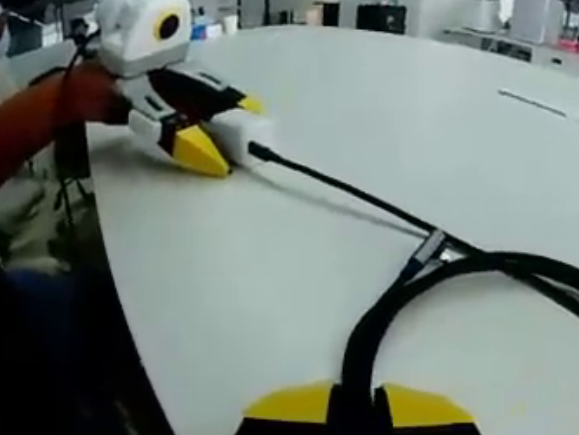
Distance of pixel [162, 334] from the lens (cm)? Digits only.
15.2
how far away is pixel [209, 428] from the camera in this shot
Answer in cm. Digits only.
11.3
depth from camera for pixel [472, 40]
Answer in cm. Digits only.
236.1
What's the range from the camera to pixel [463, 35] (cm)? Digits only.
238.6
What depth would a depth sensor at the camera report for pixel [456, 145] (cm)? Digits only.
32.0
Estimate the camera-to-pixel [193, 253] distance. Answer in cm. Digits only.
20.2
